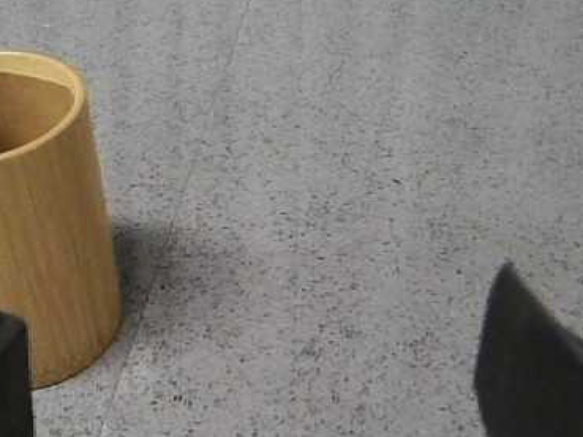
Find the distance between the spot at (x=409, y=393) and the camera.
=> 0.36 m
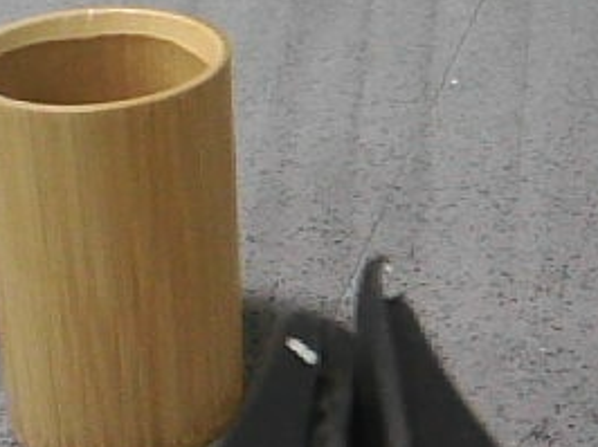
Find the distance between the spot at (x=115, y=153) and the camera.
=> 0.31 m
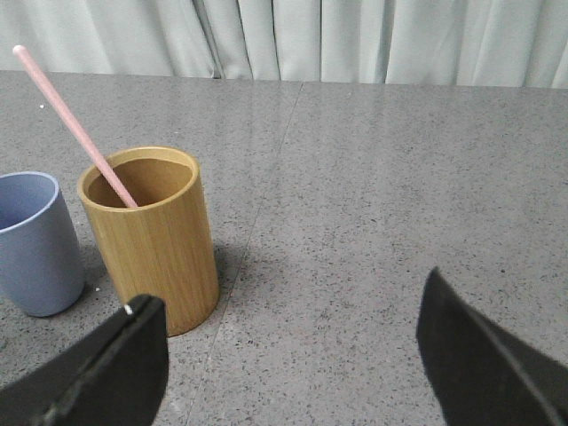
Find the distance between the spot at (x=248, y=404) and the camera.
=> 0.31 m
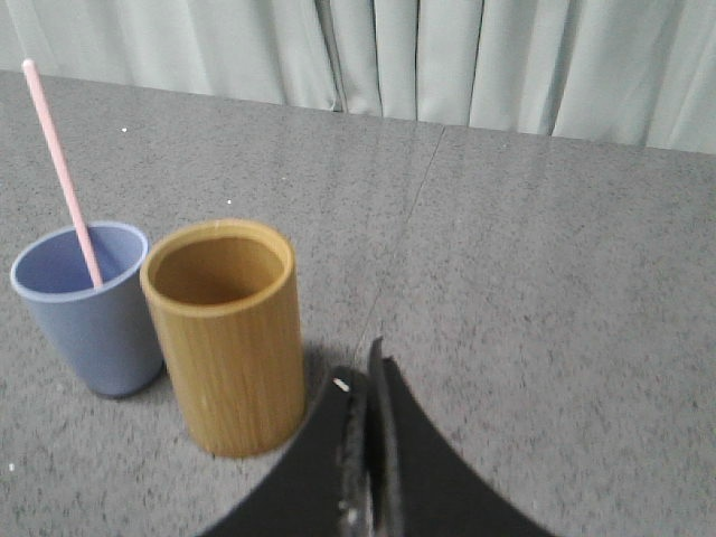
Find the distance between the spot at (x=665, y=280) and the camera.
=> 0.49 m
